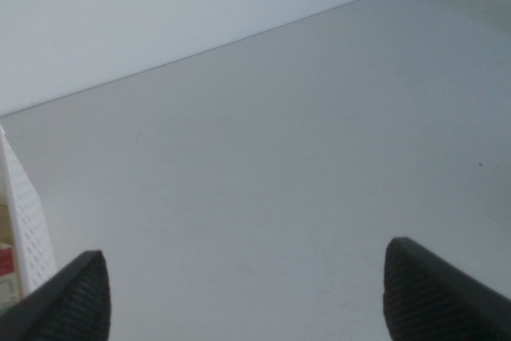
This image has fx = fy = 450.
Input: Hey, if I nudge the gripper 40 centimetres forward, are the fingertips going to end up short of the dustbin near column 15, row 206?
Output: no
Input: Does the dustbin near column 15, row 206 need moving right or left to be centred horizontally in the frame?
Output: right
